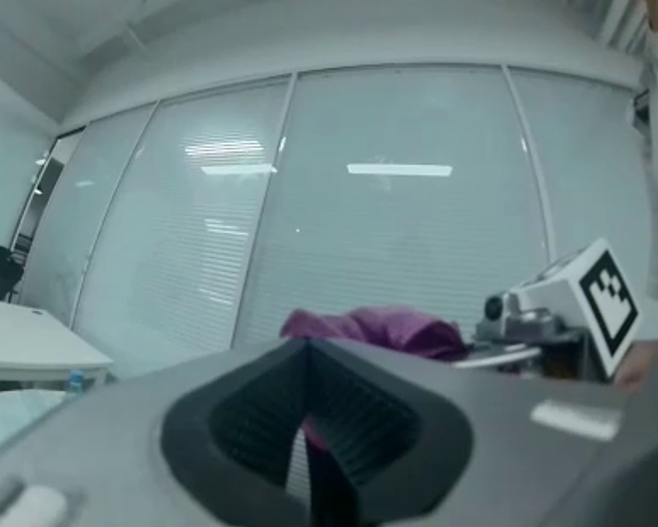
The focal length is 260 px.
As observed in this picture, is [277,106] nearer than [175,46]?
Yes

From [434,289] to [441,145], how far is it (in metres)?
0.594

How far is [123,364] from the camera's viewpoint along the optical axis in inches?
41.00

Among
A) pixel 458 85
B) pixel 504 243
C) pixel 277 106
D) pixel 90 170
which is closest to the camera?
pixel 504 243

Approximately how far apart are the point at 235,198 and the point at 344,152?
546 mm

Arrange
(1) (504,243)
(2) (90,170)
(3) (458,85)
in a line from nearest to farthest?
(1) (504,243), (3) (458,85), (2) (90,170)

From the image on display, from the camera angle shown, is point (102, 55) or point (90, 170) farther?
point (102, 55)

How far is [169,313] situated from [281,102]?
1225 mm

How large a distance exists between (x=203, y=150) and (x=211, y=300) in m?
0.844

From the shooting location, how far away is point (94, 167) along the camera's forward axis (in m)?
1.455

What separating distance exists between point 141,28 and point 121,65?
0.541 metres

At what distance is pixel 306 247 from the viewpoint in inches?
39.31

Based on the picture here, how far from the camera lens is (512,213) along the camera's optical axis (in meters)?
0.875

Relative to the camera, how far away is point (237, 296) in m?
1.007

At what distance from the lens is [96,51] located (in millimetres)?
1694

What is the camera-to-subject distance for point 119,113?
61.26 inches

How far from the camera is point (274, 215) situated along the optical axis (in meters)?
1.053

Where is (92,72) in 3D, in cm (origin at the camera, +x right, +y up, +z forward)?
(-322.4, 251.7, 197.6)

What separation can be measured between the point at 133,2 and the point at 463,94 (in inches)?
119.14

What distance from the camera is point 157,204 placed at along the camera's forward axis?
3.962ft

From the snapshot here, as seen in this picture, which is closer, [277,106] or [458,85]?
[458,85]

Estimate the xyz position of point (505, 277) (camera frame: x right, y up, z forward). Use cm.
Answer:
(62.2, -7.0, 84.6)

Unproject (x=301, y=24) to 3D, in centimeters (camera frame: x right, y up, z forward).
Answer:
(-13.6, 163.1, 128.8)
